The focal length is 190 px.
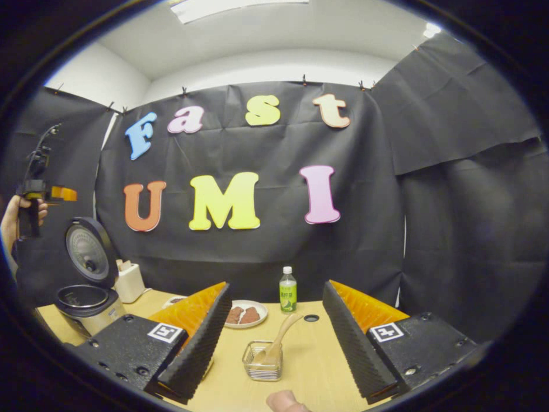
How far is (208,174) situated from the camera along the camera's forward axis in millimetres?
933

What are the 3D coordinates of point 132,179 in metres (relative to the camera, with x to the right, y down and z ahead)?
(-0.854, -0.193, 0.891)

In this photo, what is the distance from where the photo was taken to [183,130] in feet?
3.115

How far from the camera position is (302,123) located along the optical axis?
94.7 cm

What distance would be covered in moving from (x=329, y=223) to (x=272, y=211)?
0.926 ft

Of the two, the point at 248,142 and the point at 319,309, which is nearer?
the point at 319,309

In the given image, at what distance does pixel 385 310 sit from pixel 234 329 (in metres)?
0.586

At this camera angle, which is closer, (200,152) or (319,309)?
(319,309)

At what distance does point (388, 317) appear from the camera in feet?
0.246

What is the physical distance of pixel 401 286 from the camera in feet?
2.577

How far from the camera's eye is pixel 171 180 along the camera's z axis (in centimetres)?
91.3

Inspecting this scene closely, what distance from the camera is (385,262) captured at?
83.4 cm

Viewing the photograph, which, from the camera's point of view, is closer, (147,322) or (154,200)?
(147,322)

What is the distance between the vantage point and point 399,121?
0.758 m

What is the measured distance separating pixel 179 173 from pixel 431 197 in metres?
1.260

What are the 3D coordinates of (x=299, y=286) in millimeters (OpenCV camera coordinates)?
(125, 452, 854)

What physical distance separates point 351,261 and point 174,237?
913mm
